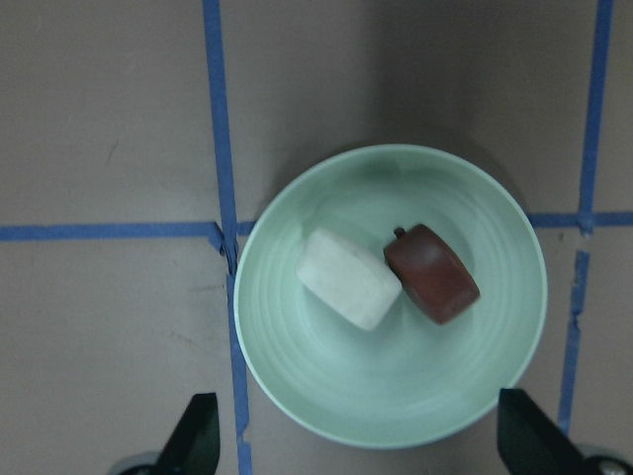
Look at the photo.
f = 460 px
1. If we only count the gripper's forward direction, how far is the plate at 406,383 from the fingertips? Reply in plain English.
Looking down the gripper's axis, the fingertips are behind the plate at 406,383 by 16.0 cm.
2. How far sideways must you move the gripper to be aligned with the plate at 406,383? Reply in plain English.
The side-to-side move that centers the gripper on the plate at 406,383 is 4.8 cm to the right.
